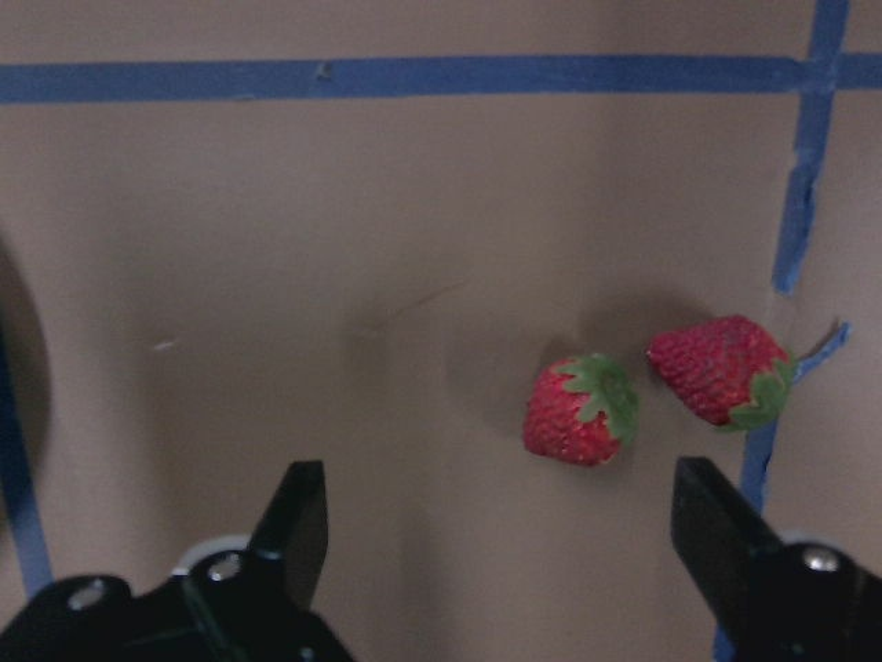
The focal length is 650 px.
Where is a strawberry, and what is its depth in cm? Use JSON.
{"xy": [580, 421], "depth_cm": 17.4}
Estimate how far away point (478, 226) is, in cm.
18.7
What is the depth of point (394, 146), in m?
0.18
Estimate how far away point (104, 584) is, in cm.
9.9
